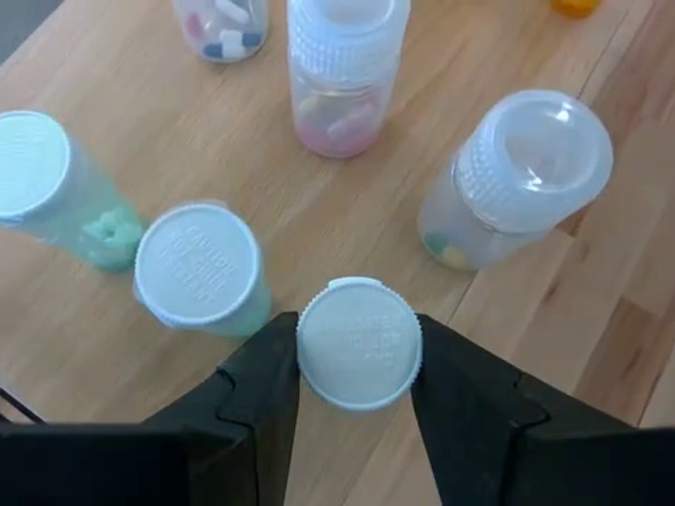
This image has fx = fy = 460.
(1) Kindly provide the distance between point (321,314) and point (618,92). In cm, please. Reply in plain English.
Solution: The 3D distance between point (321,314) and point (618,92) comes to 36.3 centimetres.
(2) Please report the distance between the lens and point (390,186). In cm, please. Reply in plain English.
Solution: Point (390,186) lies at roughly 16.7 centimetres from the camera.
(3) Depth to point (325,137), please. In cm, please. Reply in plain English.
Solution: In this image, the depth of point (325,137) is roughly 15.4 centimetres.
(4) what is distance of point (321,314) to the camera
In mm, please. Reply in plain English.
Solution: From where the picture was taken, point (321,314) is about 93 millimetres away.
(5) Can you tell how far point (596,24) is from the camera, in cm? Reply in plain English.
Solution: Seen from the camera, point (596,24) lies at a depth of 36.7 centimetres.
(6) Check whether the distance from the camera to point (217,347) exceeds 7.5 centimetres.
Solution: yep
